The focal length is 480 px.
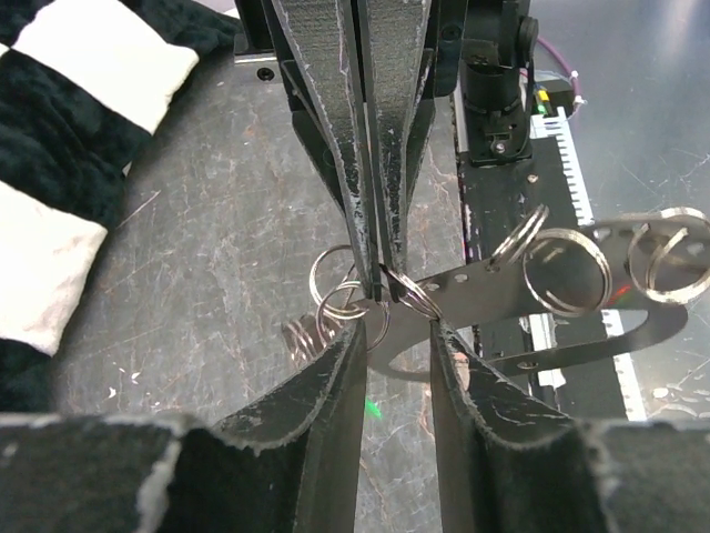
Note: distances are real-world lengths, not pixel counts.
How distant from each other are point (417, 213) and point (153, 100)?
0.35 m

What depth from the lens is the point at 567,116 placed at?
0.54m

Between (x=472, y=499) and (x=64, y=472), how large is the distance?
0.158 feet

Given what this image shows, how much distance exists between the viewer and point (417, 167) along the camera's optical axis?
6.25 inches

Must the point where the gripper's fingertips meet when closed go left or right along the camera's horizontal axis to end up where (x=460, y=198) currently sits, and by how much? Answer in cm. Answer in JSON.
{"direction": "right", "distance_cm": 10.4}

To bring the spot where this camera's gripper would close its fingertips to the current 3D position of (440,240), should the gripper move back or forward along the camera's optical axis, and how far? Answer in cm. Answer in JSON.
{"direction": "forward", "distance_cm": 34.5}

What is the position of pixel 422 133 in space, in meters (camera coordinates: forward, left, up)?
(0.164, -0.023, 0.046)

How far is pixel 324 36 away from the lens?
115 mm

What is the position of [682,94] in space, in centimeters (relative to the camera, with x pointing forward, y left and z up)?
(52.2, -38.3, 20.1)

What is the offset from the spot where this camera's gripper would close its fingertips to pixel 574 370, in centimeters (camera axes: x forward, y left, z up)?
(24.2, -17.4, -6.9)

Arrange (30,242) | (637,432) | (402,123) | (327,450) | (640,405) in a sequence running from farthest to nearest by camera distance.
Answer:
(30,242)
(640,405)
(402,123)
(327,450)
(637,432)

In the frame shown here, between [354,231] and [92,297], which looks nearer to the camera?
[354,231]

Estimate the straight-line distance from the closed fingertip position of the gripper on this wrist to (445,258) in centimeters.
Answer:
34.2

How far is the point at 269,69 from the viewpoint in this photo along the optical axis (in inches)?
6.85

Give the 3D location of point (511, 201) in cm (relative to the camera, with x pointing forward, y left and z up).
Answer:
(49.6, -16.7, 6.9)

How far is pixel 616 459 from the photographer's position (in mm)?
30

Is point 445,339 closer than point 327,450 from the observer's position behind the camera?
No

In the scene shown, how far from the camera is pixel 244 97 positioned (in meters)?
0.69

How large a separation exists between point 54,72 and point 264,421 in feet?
1.95

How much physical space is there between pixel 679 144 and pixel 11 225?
680 millimetres

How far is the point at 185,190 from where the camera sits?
61.1cm

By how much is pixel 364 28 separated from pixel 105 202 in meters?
0.52

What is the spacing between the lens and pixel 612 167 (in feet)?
1.61

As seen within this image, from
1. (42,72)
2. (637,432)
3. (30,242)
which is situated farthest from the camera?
(42,72)

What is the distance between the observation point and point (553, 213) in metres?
0.47

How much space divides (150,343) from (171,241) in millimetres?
126

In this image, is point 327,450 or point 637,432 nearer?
point 637,432
